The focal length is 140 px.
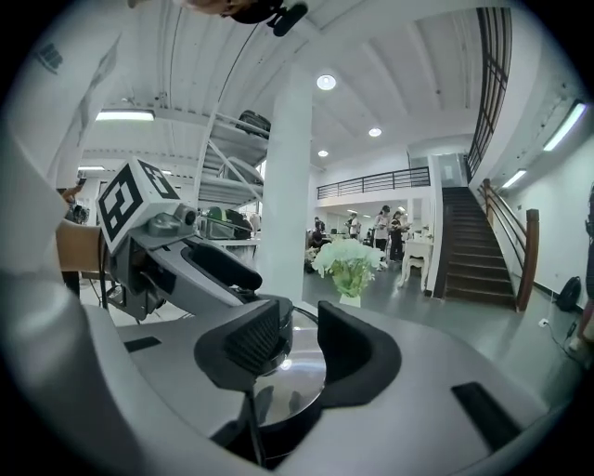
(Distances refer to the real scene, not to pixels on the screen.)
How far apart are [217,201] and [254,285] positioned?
1.767 metres

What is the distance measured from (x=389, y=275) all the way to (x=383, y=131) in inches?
254.90

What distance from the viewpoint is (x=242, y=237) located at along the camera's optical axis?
1.059 m

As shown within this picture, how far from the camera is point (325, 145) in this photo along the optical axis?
22.694ft

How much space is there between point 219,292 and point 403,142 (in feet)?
26.744

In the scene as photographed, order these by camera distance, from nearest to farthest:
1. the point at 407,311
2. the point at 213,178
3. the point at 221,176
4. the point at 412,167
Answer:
the point at 213,178, the point at 221,176, the point at 407,311, the point at 412,167

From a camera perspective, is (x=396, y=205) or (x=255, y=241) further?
(x=396, y=205)

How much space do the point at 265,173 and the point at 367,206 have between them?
21.858 ft

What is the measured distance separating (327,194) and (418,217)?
15.637 feet

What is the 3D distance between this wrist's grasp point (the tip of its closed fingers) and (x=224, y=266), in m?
0.111

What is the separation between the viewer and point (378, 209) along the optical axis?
242.21 inches

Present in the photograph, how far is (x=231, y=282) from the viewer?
0.559ft

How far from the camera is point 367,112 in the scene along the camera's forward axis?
4322 mm

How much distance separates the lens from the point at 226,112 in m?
1.696

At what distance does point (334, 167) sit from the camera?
772.6 centimetres

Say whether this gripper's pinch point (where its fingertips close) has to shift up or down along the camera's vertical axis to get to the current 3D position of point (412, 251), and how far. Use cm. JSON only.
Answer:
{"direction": "down", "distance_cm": 24.7}

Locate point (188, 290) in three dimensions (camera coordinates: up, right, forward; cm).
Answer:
(-4.4, -8.4, 8.7)

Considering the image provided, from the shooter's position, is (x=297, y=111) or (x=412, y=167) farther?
(x=412, y=167)

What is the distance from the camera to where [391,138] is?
5204 mm

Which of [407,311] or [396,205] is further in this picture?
[396,205]

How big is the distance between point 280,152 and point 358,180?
704.4cm

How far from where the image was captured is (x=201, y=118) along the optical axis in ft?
5.394

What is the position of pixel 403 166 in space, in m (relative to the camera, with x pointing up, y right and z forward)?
(3.014, 4.771, 5.169)

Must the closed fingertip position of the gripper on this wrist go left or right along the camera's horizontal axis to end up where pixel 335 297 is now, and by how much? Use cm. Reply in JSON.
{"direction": "right", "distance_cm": 53.2}

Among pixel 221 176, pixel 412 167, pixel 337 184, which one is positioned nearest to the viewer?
pixel 221 176

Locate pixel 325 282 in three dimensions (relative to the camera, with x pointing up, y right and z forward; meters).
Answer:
(-0.893, 0.489, 2.454)

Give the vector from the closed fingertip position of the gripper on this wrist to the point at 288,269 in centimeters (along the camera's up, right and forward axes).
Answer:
(-19.2, -6.3, 83.0)
